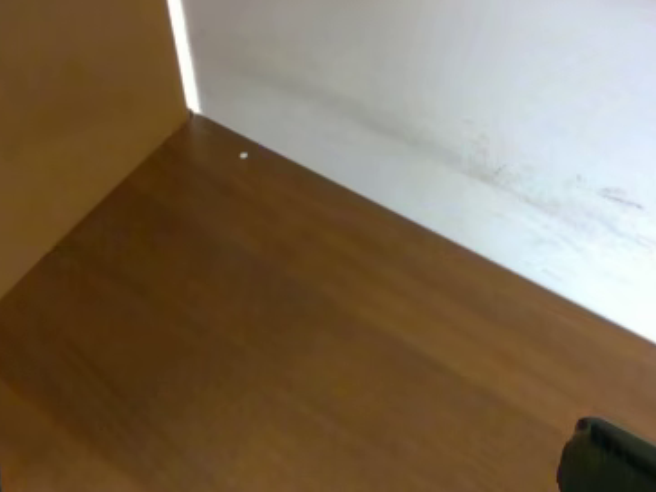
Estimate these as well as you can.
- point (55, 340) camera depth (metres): 0.62
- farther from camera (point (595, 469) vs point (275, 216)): point (275, 216)
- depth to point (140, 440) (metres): 0.57
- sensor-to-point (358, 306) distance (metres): 0.67
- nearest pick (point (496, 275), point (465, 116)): point (465, 116)
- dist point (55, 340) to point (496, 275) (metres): 0.51
